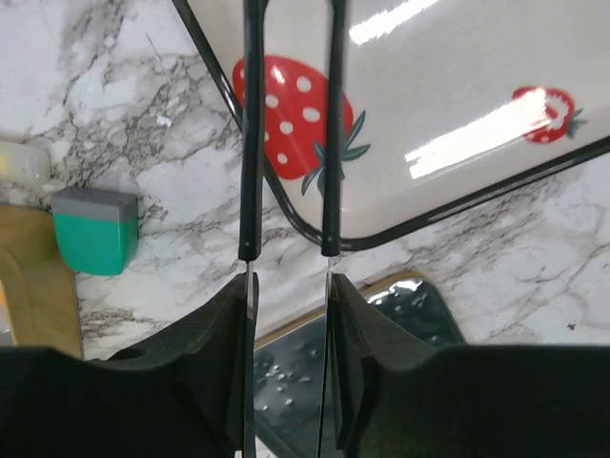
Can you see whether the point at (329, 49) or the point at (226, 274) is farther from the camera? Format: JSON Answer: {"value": "point at (226, 274)"}
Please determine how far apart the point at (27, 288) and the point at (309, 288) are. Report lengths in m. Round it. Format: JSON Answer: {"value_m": 0.17}
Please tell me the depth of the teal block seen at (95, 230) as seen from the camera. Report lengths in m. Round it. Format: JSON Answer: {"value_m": 0.22}
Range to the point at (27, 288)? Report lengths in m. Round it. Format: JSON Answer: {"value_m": 0.21}
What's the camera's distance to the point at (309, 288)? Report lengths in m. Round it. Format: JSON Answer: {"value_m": 0.26}
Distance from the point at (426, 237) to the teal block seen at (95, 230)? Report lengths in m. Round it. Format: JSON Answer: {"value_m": 0.21}
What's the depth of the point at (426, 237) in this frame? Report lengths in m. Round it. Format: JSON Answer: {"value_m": 0.25}
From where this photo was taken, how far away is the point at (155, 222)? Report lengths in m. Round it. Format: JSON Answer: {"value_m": 0.24}
